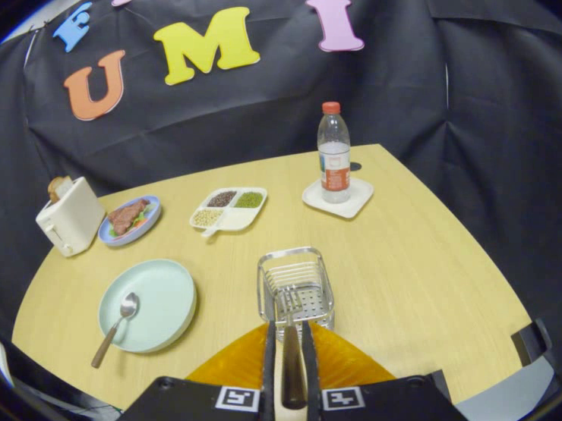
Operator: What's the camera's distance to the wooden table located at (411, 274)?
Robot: 13.0 inches
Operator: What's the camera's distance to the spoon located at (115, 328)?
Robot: 11.0 inches
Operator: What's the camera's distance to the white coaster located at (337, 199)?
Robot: 19.9 inches
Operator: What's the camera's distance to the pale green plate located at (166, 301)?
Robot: 14.0 inches
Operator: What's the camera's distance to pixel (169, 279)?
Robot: 15.6 inches
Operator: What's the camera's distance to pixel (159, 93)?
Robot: 29.0 inches
